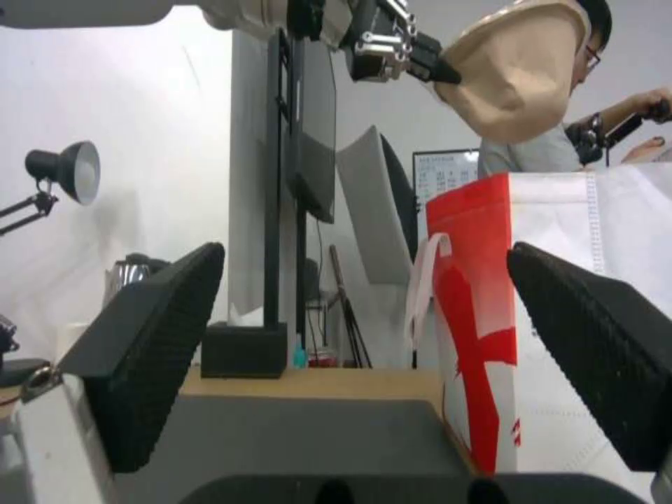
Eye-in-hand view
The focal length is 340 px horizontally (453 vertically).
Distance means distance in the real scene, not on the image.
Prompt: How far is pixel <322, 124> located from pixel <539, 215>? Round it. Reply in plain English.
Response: Best guess: 4 feet.

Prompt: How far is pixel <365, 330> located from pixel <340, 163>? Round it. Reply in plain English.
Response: Best guess: 5 feet.

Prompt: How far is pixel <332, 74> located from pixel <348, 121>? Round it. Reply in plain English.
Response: Best guess: 5 feet.

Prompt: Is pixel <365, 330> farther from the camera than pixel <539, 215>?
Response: Yes

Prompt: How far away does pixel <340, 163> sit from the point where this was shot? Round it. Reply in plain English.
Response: Somewhere near 7 feet.

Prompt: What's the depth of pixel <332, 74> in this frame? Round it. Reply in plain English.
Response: The camera is 5 feet from pixel <332, 74>.

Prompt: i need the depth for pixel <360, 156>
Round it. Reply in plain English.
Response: The camera is 6 feet from pixel <360, 156>.

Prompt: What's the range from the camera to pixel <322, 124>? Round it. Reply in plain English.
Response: Its depth is about 4 feet.

